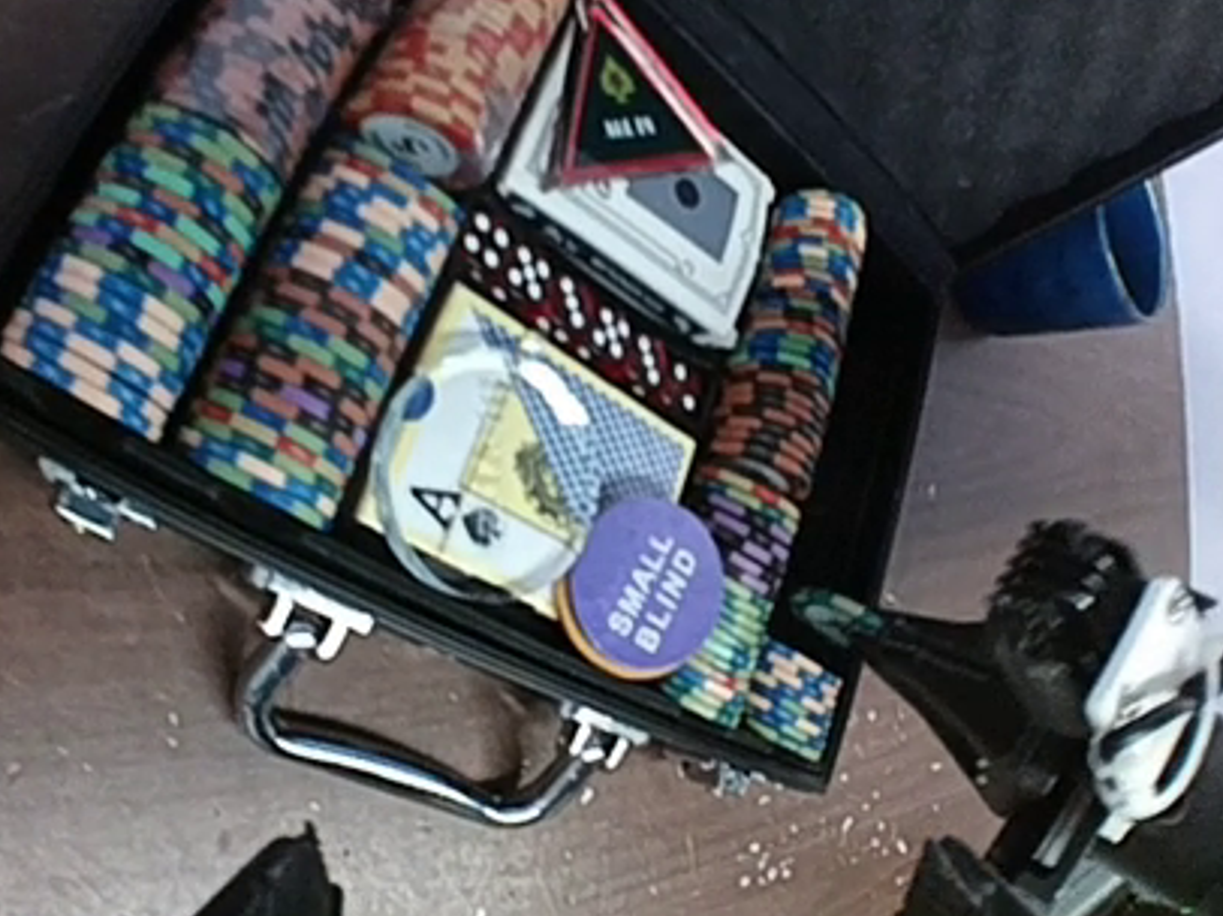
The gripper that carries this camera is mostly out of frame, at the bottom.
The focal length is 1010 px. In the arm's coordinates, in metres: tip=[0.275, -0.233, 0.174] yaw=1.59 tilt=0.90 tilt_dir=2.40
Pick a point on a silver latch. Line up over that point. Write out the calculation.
Silver latch: pixel (88, 507)
Spot straight below the gripper: (157, 686)
Offset right in the image ≈ -0.023 m
Offset up in the image ≈ 0.041 m
Image right, in the arm's axes = (cos(yaw), sin(yaw)) = (cos(1.59), sin(1.59)) = (-0.019, 1.000)
Image up, in the arm's axes = (-sin(yaw), cos(yaw)) = (-1.000, -0.019)
Move = offset right × image right + offset up × image up = -0.023 × (-0.019, 1.000) + 0.041 × (-1.000, -0.019) = (-0.041, -0.024) m
New position = tip + move = (0.275, -0.233) + (-0.041, -0.024) = (0.234, -0.257) m
Length of the move = √((-0.041)² + (-0.024)²) = 0.048 m
Lined up before moving (within 0.02 m)? 0.048 ≥ 0.02, so no
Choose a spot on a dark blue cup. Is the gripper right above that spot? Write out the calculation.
Dark blue cup: pixel (1094, 272)
Spot straight below the gripper: (157, 686)
Offset right in the image ≈ 0.347 m
Offset up in the image ≈ 0.150 m
Image right, in the arm's axes = (cos(yaw), sin(yaw)) = (cos(1.59), sin(1.59)) = (-0.019, 1.000)
Image up, in the arm's axes = (-sin(yaw), cos(yaw)) = (-1.000, -0.019)
Move = offset right × image right + offset up × image up = 0.347 × (-0.019, 1.000) + 0.150 × (-1.000, -0.019) = (-0.157, 0.344) m
New position = tip + move = (0.275, -0.233) + (-0.157, 0.344) = (0.118, 0.111) m
Length of the move = √((-0.157)² + 0.344²) = 0.378 m
Lined up (within 0.02 m)? 0.378 ≥ 0.02, so no
